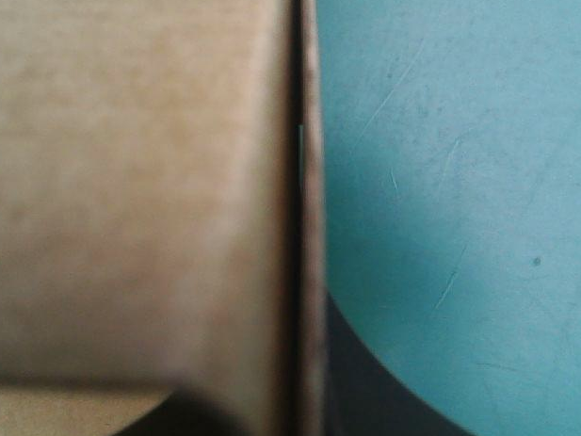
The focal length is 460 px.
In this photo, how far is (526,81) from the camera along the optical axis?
8.78 inches

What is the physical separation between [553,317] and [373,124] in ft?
0.409

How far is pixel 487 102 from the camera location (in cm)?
22.7

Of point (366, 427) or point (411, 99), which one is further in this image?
point (411, 99)

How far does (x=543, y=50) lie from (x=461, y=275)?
115 mm

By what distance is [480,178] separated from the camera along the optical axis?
0.747 feet

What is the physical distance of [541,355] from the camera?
0.223m

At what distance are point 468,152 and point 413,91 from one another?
41 millimetres

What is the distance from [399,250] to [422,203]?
0.026 metres

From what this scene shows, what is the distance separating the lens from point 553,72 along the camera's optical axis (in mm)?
220

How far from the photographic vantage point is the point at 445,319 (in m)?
0.233

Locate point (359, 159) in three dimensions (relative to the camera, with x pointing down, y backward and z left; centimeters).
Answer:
(-3.1, -24.2, -3.6)

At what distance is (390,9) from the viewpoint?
23.8 centimetres

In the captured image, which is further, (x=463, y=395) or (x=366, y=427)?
(x=463, y=395)

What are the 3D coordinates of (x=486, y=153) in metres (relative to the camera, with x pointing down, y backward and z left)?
(-0.032, -0.227, -0.095)

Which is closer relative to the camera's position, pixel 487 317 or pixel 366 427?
pixel 366 427

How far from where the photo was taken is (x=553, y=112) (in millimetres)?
220

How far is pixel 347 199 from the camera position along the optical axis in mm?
244

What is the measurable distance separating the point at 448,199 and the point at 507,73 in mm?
66

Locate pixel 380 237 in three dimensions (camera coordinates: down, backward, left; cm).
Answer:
(1.0, -24.0, -4.6)

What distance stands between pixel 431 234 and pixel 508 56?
9.4 cm
